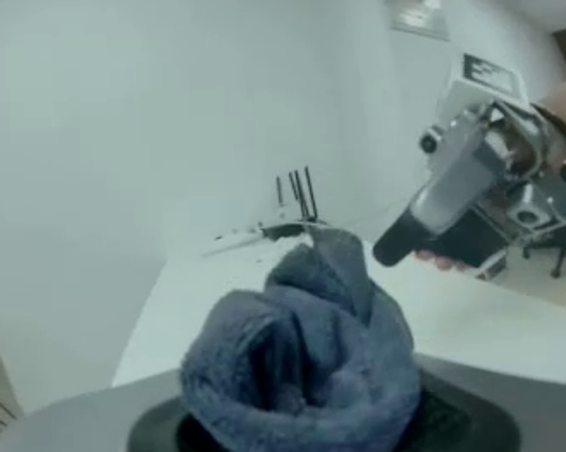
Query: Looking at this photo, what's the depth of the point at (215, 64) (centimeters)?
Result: Roughly 93.2 cm from the viewpoint.
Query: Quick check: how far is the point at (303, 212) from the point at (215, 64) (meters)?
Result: approx 0.694 m
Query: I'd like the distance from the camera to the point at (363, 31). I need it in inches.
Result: The camera is 39.3 in from the point at (363, 31).
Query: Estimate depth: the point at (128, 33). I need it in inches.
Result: 31.7 in, roughly.
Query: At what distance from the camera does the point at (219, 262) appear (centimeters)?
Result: I'd say 79.1 cm.
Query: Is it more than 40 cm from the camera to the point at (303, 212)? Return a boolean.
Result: true
